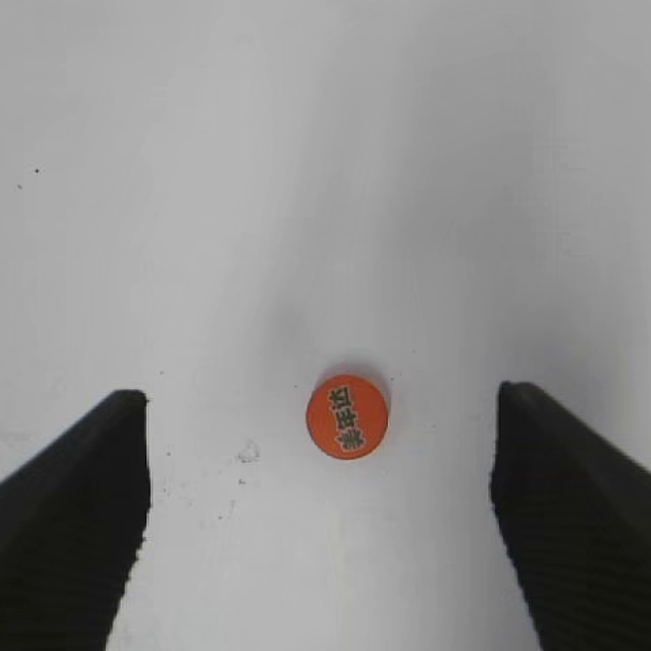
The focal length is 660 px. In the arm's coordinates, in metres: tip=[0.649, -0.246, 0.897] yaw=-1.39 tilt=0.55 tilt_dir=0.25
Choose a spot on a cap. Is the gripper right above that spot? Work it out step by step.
Cap: pixel (347, 418)
Spot straight below the gripper: (331, 413)
Offset right in the picture ≈ 0.006 m
Offset up in the picture ≈ -0.002 m
Picture right, in the arm's axes = (cos(yaw), sin(yaw)) = (cos(-1.39), sin(-1.39)) = (0.180, -0.984)
Picture up, in the arm's axes = (-sin(yaw), cos(yaw)) = (0.984, 0.180)
Move = offset right × picture right + offset up × picture up = 0.006 × (0.180, -0.984) + (-0.002) × (0.984, 0.180) = (-0.001, -0.006) m
Goal = tip + move = (0.649, -0.246) + (-0.001, -0.006) = (0.648, -0.252) m
Distance to move = √((-0.001)² + (-0.006)²) = 0.006 m
Lined up (within 0.02 m)? 0.006 < 0.02, so yes
